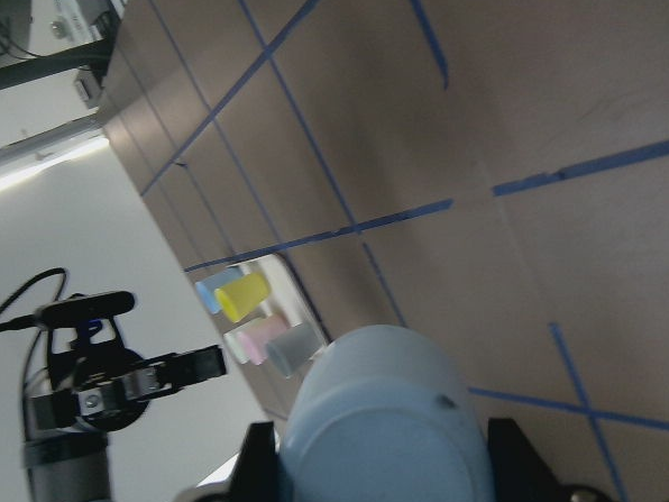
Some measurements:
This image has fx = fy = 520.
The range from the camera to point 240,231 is 0.997 m.
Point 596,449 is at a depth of 0.530 m.
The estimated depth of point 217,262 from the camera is 1.208 m.
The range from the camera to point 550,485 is 0.112 m.
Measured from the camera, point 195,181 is 1.053 m away.
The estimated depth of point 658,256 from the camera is 0.376 m.
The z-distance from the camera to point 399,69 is 0.481 m.
